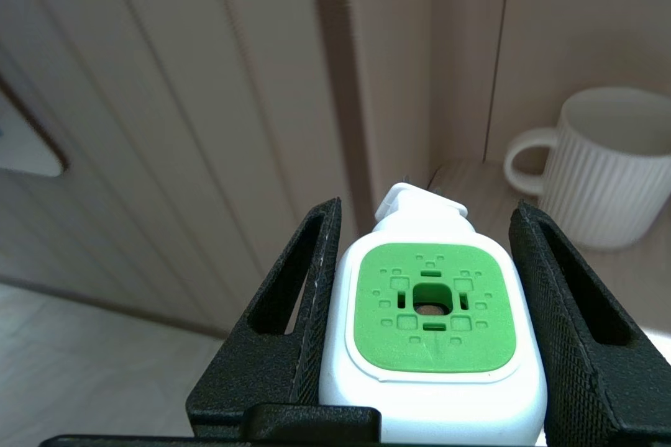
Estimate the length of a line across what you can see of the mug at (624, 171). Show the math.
Real size ≈ 10.3 cm
Opposite edges: (560, 113), (662, 205)
Apparent size = √((662 - 560)² + (205 - 113)²) = 137 px
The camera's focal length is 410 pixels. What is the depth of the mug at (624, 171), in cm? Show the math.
Depth = focal length × real size / apparent size = 410 × 10.3 / 137 = 30.8 cm
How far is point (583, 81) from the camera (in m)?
0.329
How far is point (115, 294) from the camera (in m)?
1.183
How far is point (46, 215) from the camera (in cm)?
92.0
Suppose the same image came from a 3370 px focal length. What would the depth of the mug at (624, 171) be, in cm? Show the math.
Depth = focal length × real size / apparent size = 3370 × 10.3 / 137 = 253.4 cm
